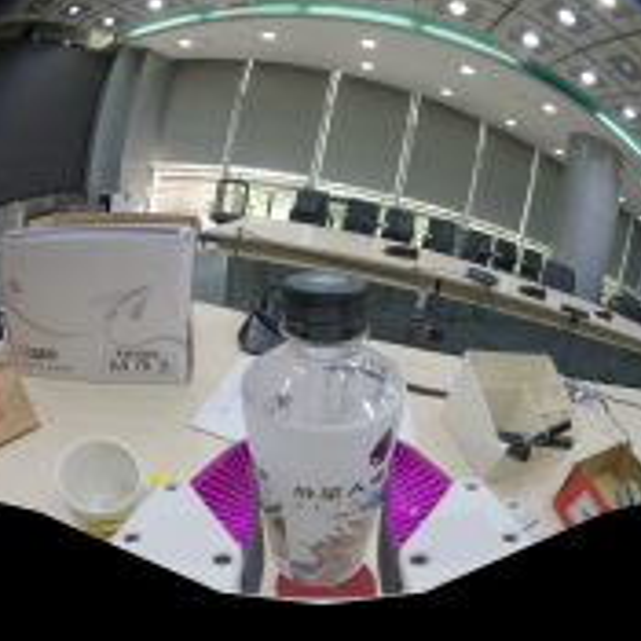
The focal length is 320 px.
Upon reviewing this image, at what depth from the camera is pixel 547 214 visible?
15.735 ft

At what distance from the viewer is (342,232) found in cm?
246.7

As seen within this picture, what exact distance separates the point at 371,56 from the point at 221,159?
2.75 meters

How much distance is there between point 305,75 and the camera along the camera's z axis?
3.93m

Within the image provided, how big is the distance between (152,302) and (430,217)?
493.2 cm

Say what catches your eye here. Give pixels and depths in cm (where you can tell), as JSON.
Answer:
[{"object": "red-and-white packet", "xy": [609, 478]}, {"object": "small pale paper cup", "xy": [100, 481], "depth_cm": 21.6}, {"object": "white carton", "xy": [97, 291], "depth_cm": 33.1}, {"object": "clear plastic water bottle", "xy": [320, 456]}, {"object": "light table", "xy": [141, 401], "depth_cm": 38.3}]

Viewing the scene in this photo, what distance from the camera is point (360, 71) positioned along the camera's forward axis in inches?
144.30

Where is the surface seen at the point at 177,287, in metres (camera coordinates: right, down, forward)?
(-0.179, -0.041, 0.373)

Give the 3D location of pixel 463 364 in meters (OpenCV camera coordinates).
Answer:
(0.214, 0.067, 0.445)

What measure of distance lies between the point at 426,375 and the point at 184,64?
5.84 meters

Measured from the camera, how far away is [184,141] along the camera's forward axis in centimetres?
417.9

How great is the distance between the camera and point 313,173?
459.5 cm

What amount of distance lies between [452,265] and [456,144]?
3832 mm

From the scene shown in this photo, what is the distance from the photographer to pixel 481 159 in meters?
4.51

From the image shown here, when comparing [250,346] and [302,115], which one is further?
[302,115]

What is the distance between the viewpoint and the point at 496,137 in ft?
14.17

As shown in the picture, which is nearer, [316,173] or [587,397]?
[587,397]

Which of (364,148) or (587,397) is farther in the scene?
(364,148)
